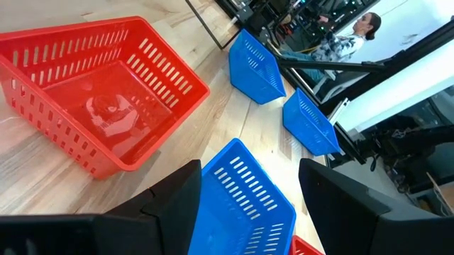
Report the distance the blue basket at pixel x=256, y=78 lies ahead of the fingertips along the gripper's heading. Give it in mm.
353mm
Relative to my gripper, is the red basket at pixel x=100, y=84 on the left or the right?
left
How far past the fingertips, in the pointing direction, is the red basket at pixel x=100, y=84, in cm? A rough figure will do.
15cm
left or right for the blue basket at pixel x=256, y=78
right
